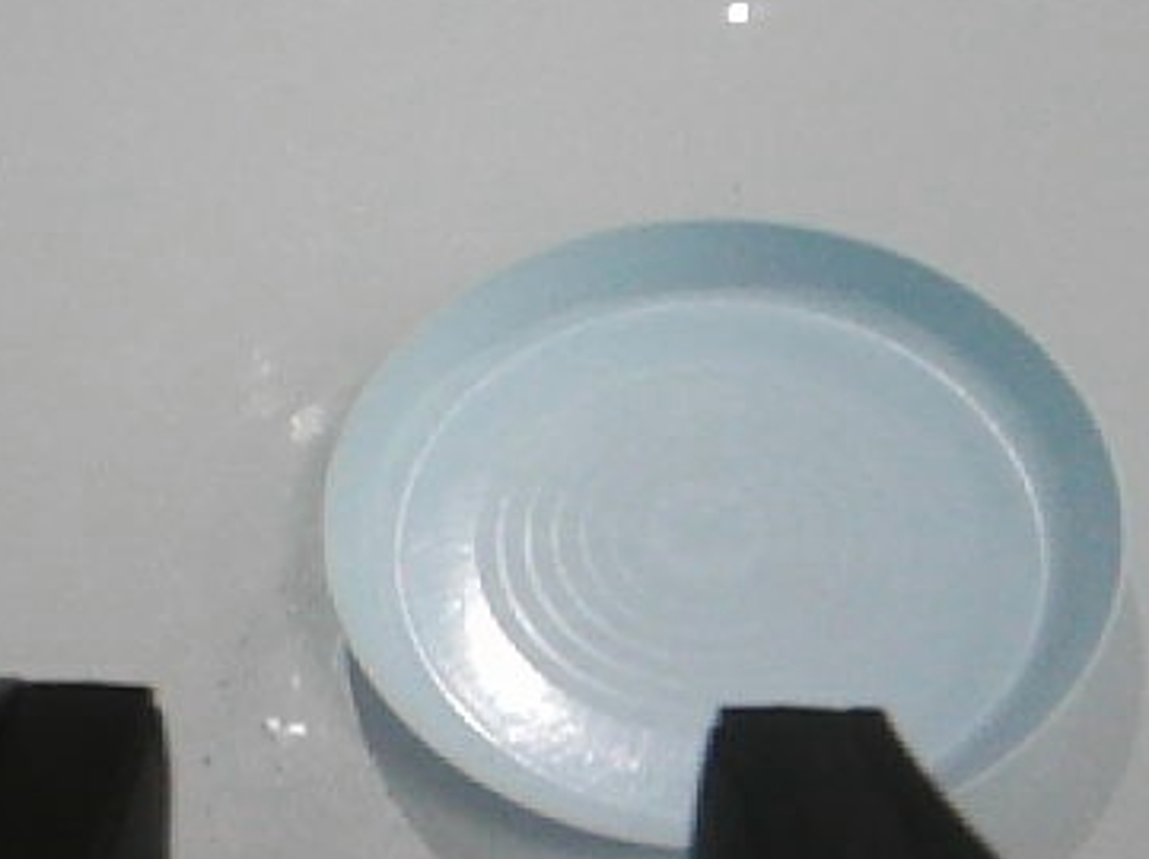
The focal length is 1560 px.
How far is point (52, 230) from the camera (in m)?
0.496
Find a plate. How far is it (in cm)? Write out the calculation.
Pixel: (698, 466)
Opposite edges: (336, 606), (1098, 438)
Size in pixels = sqrt((1098 - 336)**2 + (606 - 438)**2) = 780 px
True size ~ 18.8 cm
Distance from the camera = focal length * true size / size in pixels = 1560 * 18.8 / 780 = 37.6 cm
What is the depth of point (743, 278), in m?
0.438
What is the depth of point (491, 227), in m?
0.470
